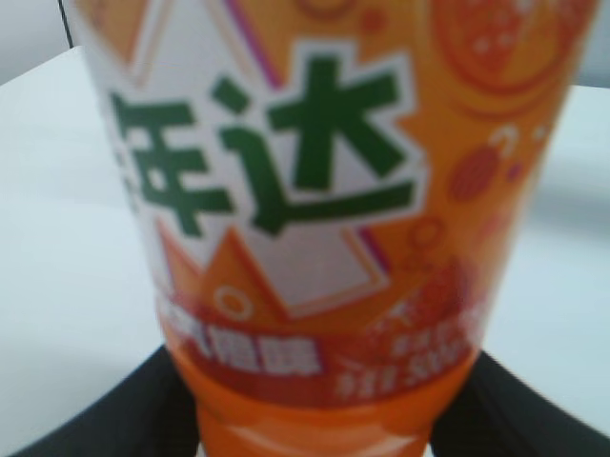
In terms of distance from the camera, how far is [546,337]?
0.765ft

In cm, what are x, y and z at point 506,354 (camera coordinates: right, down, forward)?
(9.4, 6.6, 22.3)

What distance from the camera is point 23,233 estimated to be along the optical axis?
0.283 metres

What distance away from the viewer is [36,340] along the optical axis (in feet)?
0.748

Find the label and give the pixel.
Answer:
(315, 182)

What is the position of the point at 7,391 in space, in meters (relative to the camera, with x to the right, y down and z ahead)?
(-0.132, 0.077, 0.207)

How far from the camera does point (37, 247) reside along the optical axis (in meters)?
0.276

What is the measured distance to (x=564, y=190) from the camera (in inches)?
13.23

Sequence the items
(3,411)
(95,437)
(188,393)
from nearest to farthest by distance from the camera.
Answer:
(95,437)
(188,393)
(3,411)

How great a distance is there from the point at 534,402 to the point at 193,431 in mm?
68

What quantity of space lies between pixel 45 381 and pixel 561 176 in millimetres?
352

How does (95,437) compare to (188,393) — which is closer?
(95,437)

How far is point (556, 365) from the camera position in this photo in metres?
0.221

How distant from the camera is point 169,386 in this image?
88 millimetres

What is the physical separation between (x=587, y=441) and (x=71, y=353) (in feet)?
0.726

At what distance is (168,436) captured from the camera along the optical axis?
0.286 ft

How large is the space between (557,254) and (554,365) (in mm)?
84

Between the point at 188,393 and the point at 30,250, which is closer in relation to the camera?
the point at 188,393
